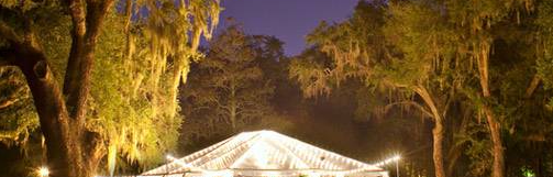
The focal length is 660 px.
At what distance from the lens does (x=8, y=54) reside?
40.7ft

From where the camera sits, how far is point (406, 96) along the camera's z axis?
97.7 feet

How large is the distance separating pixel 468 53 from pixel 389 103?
6348mm

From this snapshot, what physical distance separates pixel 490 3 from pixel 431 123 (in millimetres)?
13765

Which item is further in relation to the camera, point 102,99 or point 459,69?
point 459,69

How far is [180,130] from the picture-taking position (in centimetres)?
3772

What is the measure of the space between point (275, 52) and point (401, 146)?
12.3 m

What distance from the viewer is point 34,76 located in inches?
485

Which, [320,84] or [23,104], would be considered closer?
[23,104]

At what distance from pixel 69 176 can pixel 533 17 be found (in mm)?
19931

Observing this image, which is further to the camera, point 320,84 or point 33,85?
point 320,84

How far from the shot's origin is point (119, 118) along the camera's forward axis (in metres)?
15.4

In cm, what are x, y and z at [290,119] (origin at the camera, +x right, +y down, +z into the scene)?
(89, 186, 4011)

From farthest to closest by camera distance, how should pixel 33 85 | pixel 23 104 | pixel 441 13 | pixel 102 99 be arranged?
pixel 441 13 > pixel 23 104 > pixel 102 99 > pixel 33 85

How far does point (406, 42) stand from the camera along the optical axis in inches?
1025

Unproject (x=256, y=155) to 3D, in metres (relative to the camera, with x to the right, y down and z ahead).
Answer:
(-0.50, 1.75, 17.30)

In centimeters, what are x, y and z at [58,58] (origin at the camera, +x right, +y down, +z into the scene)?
(-533, -72, 1693)

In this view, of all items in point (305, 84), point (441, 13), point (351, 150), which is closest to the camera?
point (441, 13)

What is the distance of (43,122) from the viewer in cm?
1250

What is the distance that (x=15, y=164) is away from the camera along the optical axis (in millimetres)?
35360

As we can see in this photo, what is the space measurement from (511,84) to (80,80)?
18990mm

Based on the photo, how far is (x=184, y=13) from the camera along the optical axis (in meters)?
14.3

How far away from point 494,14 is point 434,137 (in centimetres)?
714
